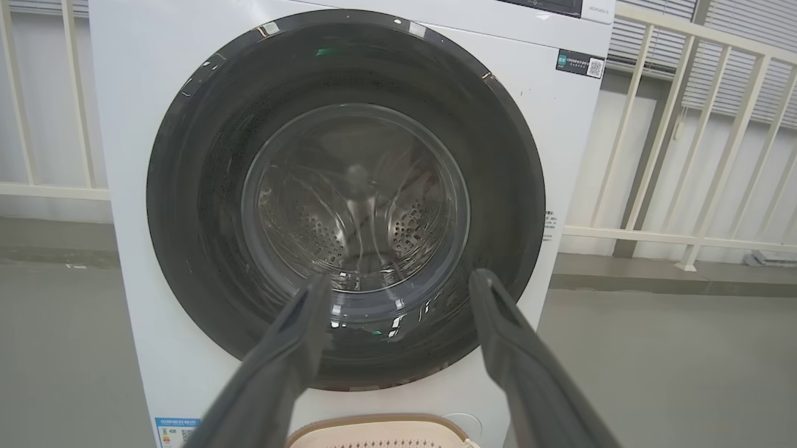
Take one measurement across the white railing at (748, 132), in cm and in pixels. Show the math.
Actual size ~ 90.9 cm
Endpoints: (721, 246), (769, 45)
Apparent size = sqrt((769 - 721)**2 + (246 - 45)**2) = 207 px
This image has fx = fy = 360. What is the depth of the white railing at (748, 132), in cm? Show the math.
Distance = focal length * actual size / apparent size = 360 * 90.9 / 207 = 158.1 cm
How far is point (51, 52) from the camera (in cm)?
114.3
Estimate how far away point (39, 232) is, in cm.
123.5
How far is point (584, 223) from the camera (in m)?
1.711
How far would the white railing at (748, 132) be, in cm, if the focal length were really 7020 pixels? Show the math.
Distance = focal length * actual size / apparent size = 7020 * 90.9 / 207 = 3082.7 cm
